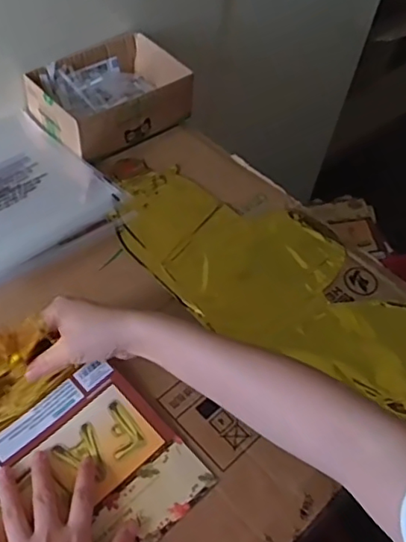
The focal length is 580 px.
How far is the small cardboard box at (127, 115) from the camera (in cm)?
76.5
